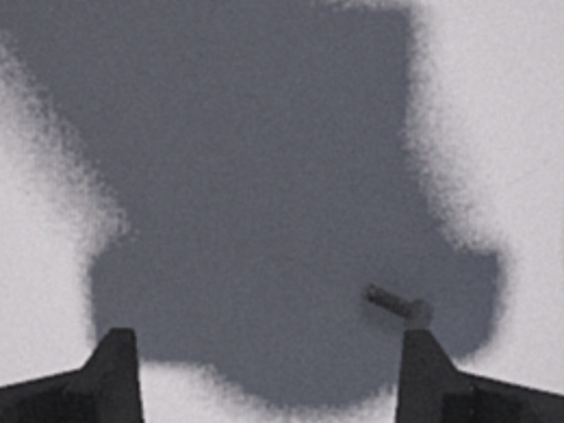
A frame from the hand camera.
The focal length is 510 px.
Prompt: Give me the depth of the surface at (300,196). No need to be exact.
Response: 0.14 meters

Prompt: Is the surface at (545,198) nearer than 0.059 meters to the camera or not? Return a boolean.
Response: False

Prompt: distance from camera to the bolt @ (408,311)? No need to be exact.
Response: 0.14 meters

Prompt: How far away from the viewer does the surface at (137,85) sit? No need to be exact.
Response: 0.13 meters

Prompt: dist the bolt @ (408,311) to the surface at (545,198)? No need to be exact.
Response: 0.05 meters

Prompt: Estimate the camera's range to the surface at (508,250). No need to be exact.
Response: 0.14 meters

